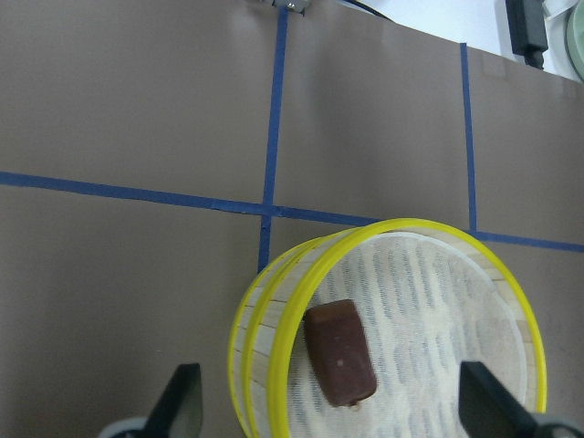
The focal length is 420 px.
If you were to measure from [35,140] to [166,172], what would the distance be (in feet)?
0.336

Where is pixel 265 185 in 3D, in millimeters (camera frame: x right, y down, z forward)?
(-28, -31, 397)

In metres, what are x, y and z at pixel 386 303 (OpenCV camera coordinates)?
(0.069, 0.065, 0.323)

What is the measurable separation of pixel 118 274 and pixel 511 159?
1.505 feet

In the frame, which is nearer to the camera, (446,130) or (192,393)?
(192,393)

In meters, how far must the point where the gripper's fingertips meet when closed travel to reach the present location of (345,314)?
0.125

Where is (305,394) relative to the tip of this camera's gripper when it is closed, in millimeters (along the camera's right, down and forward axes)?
(-5, 63, 130)

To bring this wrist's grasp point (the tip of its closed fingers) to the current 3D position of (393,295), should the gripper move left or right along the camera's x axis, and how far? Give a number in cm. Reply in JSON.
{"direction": "right", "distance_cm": 6.4}

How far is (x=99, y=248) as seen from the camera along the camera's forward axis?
338mm

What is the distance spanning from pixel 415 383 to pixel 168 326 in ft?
0.659

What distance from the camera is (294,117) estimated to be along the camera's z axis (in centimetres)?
41.9

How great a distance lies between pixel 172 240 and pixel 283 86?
7.36 inches

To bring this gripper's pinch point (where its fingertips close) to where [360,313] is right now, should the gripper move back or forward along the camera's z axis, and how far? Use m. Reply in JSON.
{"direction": "forward", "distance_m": 0.152}

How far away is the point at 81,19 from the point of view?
0.360 m

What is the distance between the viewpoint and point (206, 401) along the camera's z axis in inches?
13.71

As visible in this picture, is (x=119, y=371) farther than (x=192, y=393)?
Yes

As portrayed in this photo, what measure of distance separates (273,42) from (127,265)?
0.257 meters

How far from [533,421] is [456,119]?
1.435ft

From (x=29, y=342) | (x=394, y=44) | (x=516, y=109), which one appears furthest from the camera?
(x=516, y=109)

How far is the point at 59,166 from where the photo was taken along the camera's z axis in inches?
13.25

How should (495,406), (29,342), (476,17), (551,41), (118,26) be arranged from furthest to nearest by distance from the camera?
(551,41) → (476,17) → (118,26) → (29,342) → (495,406)

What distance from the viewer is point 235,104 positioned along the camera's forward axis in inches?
15.70

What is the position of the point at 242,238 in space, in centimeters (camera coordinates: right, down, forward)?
(-4.8, 1.8, 38.1)

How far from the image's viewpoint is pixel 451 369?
33.4 centimetres

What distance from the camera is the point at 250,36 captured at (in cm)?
41.5

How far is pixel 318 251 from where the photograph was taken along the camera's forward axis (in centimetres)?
29.3
